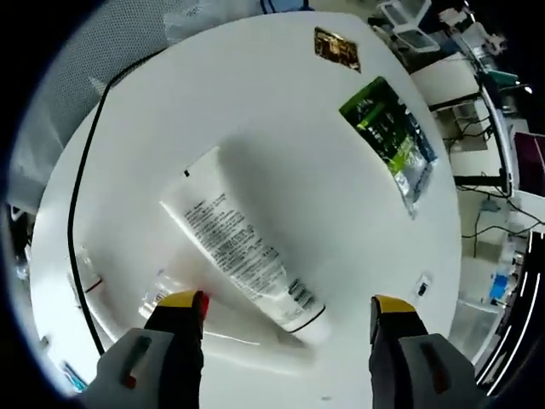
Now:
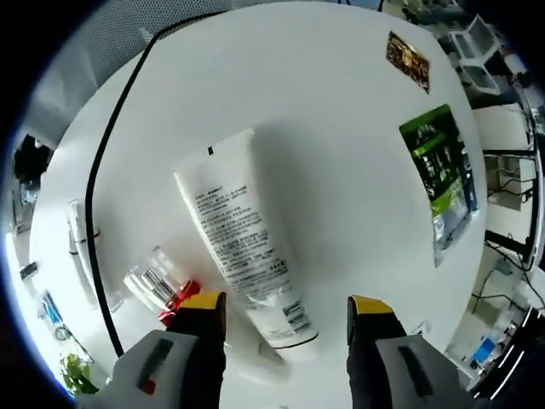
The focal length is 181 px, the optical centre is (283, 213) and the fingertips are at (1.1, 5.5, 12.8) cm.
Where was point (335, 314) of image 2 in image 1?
[338, 284]
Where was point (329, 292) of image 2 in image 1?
[322, 265]
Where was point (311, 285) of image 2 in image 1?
[304, 263]
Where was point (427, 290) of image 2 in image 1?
[413, 242]
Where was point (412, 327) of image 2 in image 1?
[414, 281]
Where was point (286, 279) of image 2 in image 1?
[280, 262]
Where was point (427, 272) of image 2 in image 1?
[406, 225]
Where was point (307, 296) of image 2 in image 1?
[305, 272]
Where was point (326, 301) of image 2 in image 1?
[323, 274]
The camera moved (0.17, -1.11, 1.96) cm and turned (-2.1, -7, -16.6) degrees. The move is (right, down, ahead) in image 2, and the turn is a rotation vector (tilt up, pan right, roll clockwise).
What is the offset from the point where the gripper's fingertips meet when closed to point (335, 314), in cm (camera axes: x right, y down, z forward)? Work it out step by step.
Match in image 1: (338, 284)
Lens distortion: too large to triangulate
Depth ≈ 14.2 cm
Right of the camera ≈ 4.7 cm
Down from the camera ≈ 9.2 cm
Offset = (right, down, depth) − fingertips = (4.7, 9.2, 14.2) − (1.1, 5.5, 12.8) = (3.6, 3.7, 1.4) cm
Between the fingers? no
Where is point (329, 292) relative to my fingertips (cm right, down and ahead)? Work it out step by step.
Match in image 1: (322, 265)
Lens distortion: too large to triangulate
Depth ≈ 13.6 cm
Right of the camera ≈ 3.8 cm
Down from the camera ≈ 6.5 cm
Offset = (right, down, depth) − fingertips = (3.8, 6.5, 13.6) − (1.1, 5.5, 12.8) = (2.7, 1.0, 0.8) cm
Between the fingers? maybe
